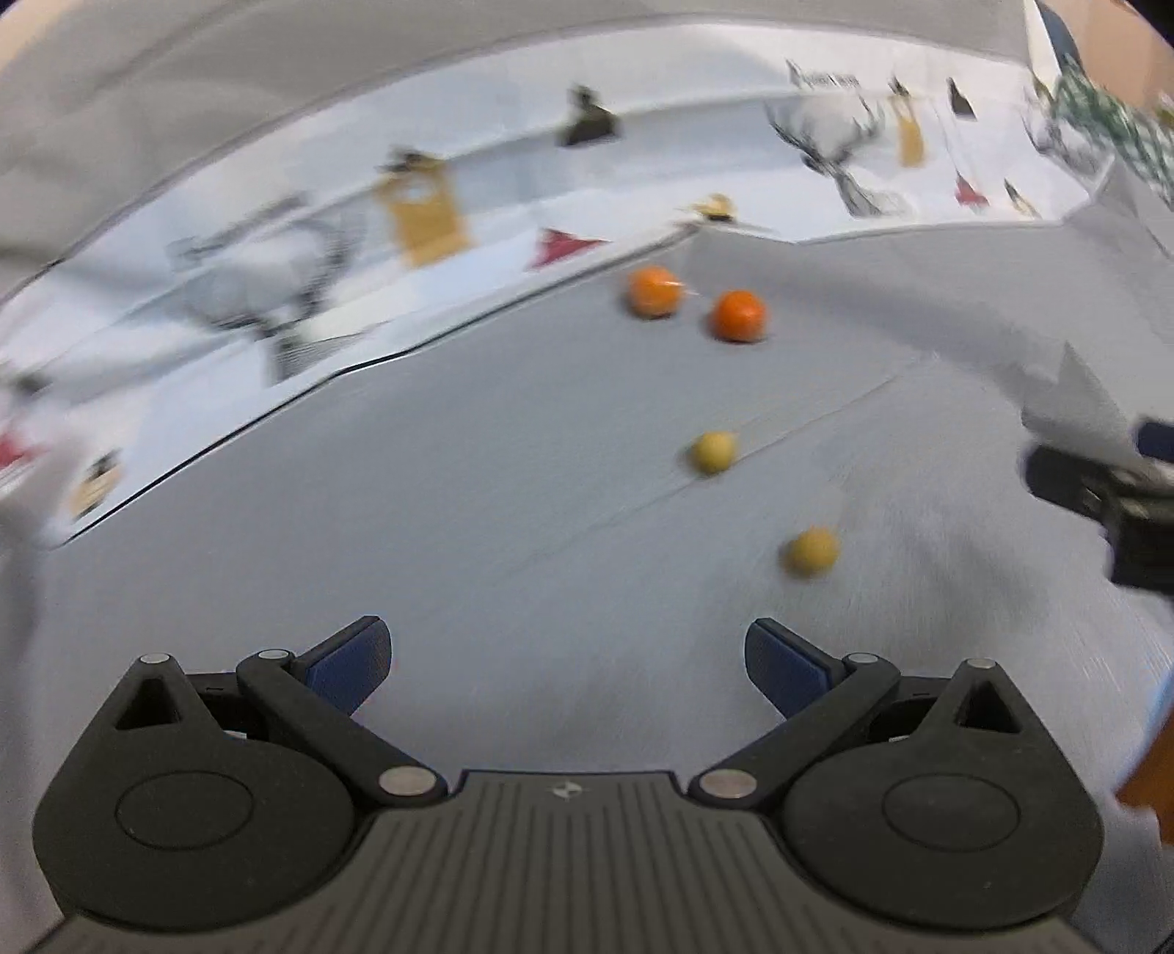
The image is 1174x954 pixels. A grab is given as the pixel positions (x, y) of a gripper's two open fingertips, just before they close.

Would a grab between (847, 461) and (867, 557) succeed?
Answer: No

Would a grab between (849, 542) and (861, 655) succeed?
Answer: No

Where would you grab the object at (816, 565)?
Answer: [[779, 533], [847, 579]]

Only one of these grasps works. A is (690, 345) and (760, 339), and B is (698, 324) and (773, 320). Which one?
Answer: B

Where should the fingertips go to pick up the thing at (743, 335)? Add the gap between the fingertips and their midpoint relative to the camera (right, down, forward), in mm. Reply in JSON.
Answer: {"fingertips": [[699, 317], [776, 332]], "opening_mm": 60, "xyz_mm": [124, -124, 384]}

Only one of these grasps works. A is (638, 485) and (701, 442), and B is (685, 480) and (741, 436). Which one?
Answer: B

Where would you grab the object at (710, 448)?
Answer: [[688, 469], [738, 445]]

